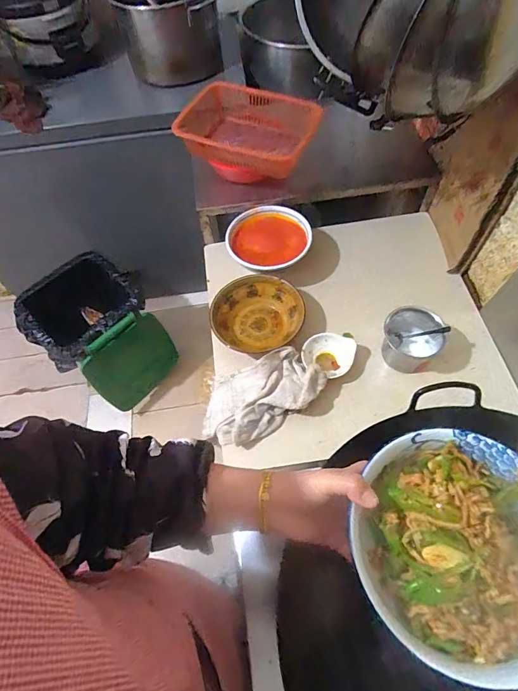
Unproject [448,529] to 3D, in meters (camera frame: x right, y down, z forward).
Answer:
(0.165, 0.160, 0.345)

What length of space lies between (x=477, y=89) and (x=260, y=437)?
2.089 feet

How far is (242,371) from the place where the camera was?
818 millimetres

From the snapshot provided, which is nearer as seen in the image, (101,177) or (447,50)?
(447,50)

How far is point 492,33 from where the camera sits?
0.469 metres

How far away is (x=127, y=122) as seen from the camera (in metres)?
1.109

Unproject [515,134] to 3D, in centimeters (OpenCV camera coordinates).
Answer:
(43.0, -35.4, 66.5)

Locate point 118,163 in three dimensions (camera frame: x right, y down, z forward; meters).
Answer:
(-0.406, -0.523, 1.143)

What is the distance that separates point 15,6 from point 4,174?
401 millimetres

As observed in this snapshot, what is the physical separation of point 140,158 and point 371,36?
2.610ft

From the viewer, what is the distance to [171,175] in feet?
4.017

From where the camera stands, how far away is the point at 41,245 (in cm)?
147.0

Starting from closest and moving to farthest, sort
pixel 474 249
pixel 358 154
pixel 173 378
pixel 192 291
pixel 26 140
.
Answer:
pixel 474 249, pixel 26 140, pixel 358 154, pixel 173 378, pixel 192 291

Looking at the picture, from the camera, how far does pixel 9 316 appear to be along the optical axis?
1.629m

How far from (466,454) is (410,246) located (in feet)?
2.118

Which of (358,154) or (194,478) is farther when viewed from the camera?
(358,154)

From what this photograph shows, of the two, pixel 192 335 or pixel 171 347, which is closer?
pixel 171 347

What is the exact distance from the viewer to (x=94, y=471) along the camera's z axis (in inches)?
14.31

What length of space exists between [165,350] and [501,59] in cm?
110.4

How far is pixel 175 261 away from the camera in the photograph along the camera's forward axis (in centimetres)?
159.0

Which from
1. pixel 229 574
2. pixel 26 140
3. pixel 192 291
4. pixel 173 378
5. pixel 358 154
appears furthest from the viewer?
pixel 192 291

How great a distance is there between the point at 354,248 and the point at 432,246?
17.6 cm

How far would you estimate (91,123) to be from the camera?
110.5 cm
